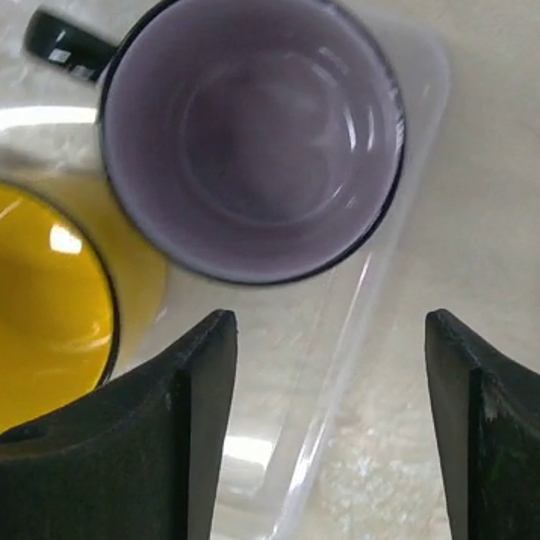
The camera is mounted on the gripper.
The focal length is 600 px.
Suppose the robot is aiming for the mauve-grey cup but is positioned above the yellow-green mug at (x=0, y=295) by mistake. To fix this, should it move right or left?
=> right
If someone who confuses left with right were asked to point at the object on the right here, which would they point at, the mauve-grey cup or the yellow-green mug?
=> the yellow-green mug
